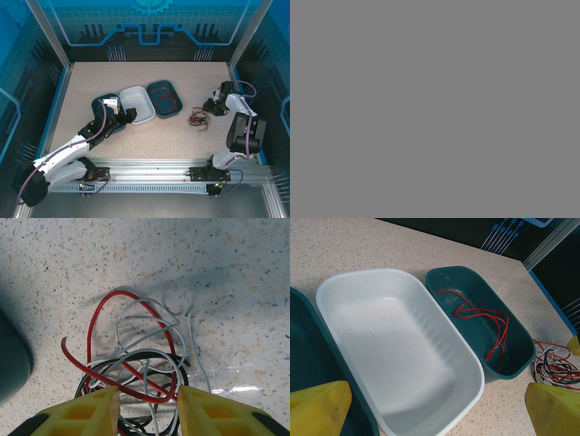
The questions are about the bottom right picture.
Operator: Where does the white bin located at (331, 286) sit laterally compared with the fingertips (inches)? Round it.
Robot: Left: 6 inches
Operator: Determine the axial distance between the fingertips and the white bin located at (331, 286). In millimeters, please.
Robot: Around 165 millimeters
